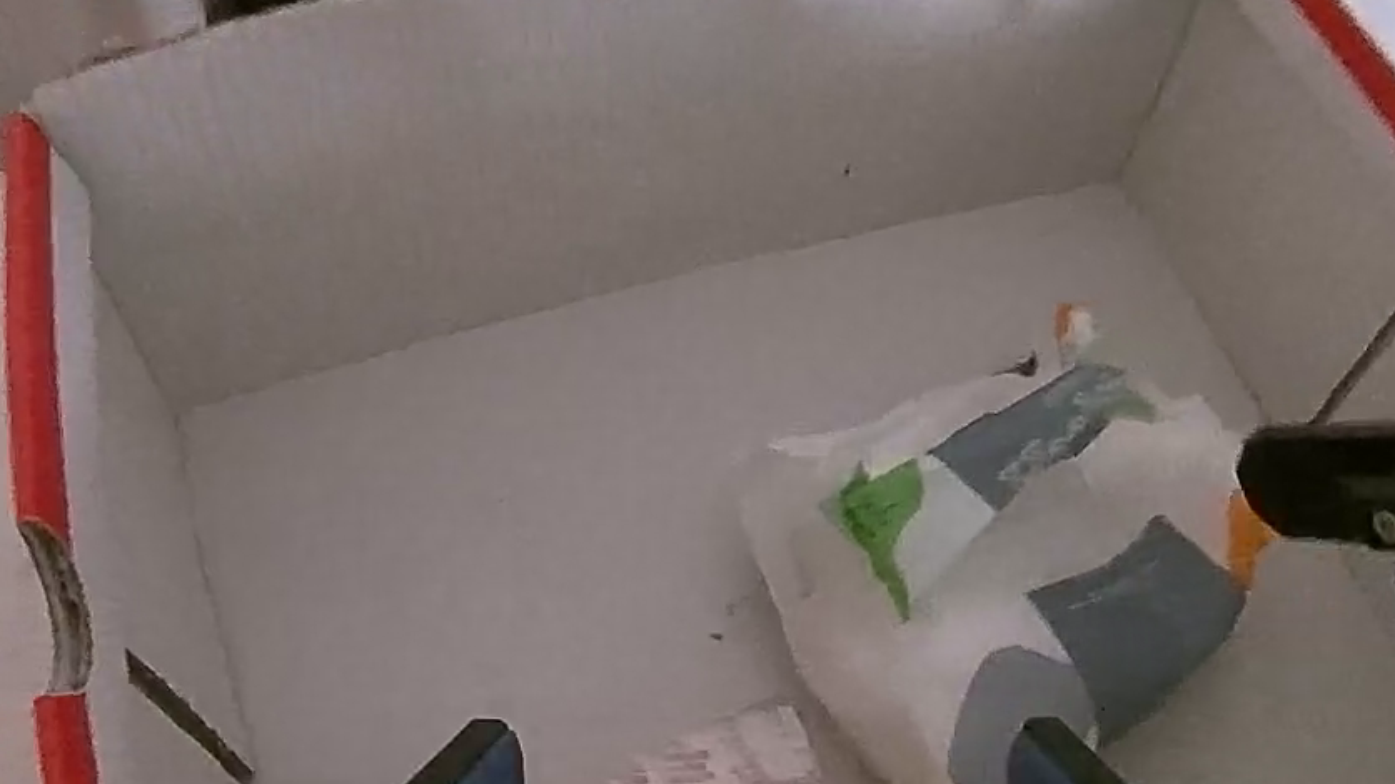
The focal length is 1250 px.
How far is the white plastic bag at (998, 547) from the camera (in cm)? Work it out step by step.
Actual size ≈ 10.2 cm
Opposite edges: (814, 697), (1186, 396)
Size in pixels = √((1186 - 814)² + (697 - 396)²) = 479 px
Distance from the camera = focal length · actual size / size in pixels = 1250 · 10.2 / 479 = 26.6 cm
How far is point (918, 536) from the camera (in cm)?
22.9
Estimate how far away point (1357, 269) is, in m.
0.266
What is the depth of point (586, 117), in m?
0.262
